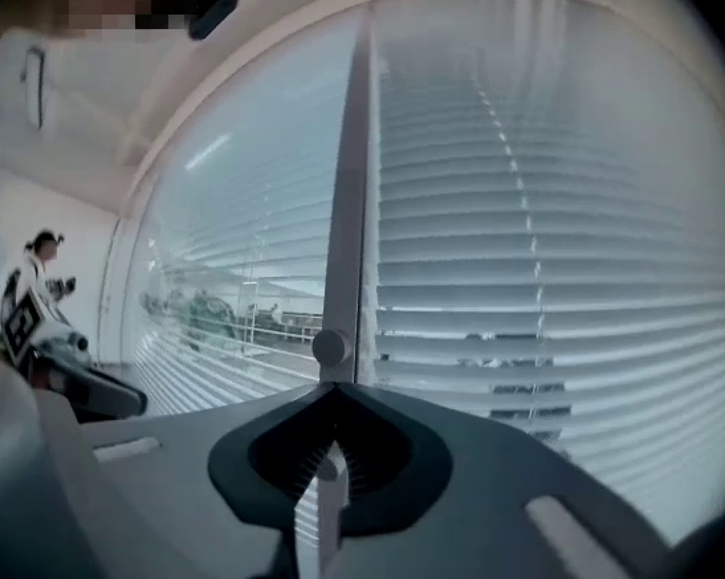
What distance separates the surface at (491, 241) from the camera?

~17.2 cm

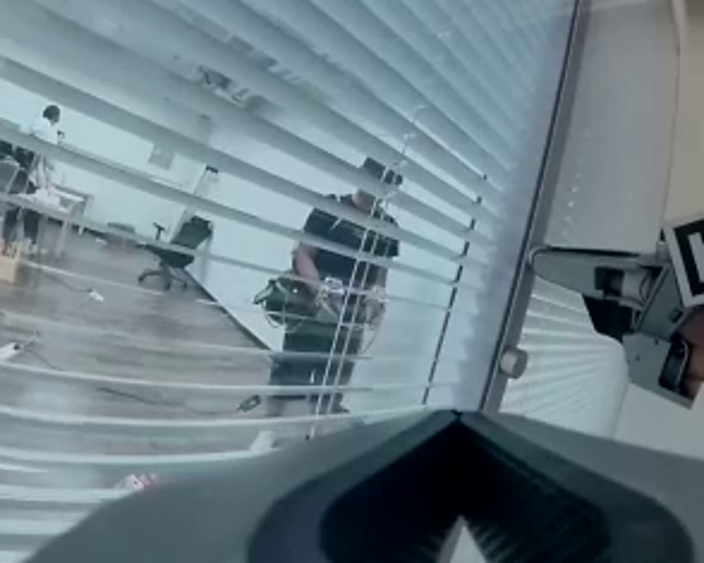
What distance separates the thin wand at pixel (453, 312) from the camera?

~32.8 cm

